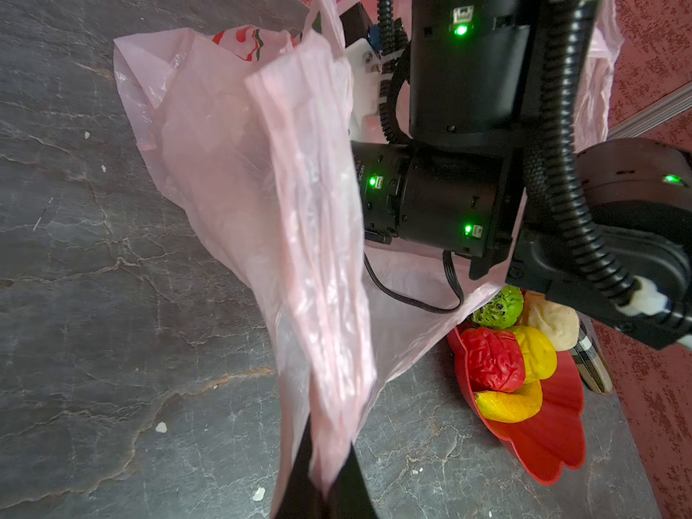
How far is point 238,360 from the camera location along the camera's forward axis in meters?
0.222

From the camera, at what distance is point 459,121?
0.123m

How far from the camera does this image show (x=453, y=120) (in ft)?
0.405

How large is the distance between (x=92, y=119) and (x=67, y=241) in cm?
10.2

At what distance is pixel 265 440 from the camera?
8.43 inches

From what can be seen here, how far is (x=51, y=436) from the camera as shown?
0.151 metres

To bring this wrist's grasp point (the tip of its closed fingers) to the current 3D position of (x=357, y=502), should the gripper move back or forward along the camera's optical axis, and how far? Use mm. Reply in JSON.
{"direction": "back", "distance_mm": 33}

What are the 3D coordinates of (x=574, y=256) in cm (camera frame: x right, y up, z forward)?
(8.8, 0.1, 12.0)

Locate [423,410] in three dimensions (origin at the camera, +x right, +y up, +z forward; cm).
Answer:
(7.8, -14.7, 31.1)

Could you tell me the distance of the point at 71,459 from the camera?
0.501 ft

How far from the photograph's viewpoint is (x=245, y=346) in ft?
0.752

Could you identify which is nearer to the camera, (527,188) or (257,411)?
(527,188)

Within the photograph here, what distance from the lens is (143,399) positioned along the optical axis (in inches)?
7.11

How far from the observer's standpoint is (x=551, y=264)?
0.426 ft

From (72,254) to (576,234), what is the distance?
0.914ft

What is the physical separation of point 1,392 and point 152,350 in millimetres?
72

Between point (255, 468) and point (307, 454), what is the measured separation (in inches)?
6.84

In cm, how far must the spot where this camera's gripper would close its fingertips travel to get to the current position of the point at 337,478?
2.9

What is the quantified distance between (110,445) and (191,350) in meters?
0.065

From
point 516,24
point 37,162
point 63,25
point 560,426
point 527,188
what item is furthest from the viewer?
point 560,426

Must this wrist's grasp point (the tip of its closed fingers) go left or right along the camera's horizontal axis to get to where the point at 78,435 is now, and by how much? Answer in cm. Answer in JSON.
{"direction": "left", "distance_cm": 14.7}

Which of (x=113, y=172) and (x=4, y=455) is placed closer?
(x=4, y=455)

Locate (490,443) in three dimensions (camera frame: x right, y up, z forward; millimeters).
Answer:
(165, -199, 351)

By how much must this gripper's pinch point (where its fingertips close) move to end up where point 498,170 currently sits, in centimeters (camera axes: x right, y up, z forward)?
(7.6, 8.8, 4.3)

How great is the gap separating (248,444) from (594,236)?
22.9 centimetres

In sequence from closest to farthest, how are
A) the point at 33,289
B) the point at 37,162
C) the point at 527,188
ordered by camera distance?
the point at 527,188 < the point at 33,289 < the point at 37,162

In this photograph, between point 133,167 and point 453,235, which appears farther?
point 133,167
